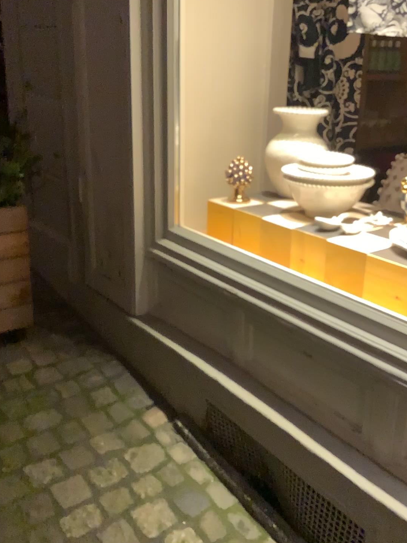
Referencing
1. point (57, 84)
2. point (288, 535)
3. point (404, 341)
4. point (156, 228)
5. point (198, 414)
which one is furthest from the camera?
point (57, 84)

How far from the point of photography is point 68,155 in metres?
2.46

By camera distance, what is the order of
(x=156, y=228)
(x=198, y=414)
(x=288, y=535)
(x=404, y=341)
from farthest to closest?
(x=156, y=228) → (x=198, y=414) → (x=288, y=535) → (x=404, y=341)

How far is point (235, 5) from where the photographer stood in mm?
2049

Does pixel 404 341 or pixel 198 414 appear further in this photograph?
pixel 198 414

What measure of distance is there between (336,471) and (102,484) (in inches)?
27.1

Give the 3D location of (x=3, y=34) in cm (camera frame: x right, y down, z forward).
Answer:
(-91, -108, 275)

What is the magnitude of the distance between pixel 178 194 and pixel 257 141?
0.42 meters

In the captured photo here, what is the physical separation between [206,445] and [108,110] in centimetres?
117

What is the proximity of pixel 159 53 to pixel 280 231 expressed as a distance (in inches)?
27.3

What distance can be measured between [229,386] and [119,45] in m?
1.16

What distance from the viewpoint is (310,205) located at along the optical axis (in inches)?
71.5

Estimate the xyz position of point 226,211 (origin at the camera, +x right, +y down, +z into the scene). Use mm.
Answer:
(77, -199, 2002)

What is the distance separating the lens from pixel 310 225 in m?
1.74

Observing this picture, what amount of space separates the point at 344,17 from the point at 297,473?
1.65 metres

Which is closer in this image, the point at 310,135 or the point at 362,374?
the point at 362,374

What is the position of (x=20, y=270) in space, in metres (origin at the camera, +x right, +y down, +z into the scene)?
(-0.67, 0.00, 2.25)

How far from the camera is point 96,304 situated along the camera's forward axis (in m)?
2.44

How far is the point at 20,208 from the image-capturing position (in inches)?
86.4

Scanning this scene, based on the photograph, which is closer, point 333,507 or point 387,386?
point 387,386

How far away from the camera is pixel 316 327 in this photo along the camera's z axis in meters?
1.51

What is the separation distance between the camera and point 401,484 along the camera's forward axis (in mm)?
1358

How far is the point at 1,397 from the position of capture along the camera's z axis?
2.06 m
